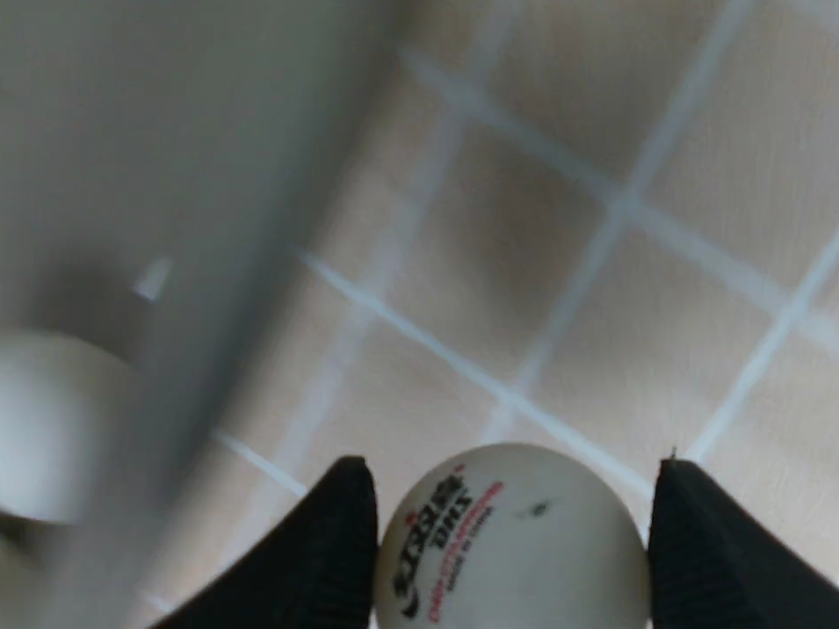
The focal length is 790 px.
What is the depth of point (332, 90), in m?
0.172
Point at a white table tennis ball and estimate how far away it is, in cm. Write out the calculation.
Pixel: (512, 546)
Opposite edges: (385, 536), (639, 536)
Size in the image = 639 - 385 = 254 px
Physical size ≈ 3.4 cm
Distance from the camera = focal length × physical size / size in the image = 790 × 3.4 / 254 = 10.6 cm
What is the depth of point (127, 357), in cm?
19.5
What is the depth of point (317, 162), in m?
0.175
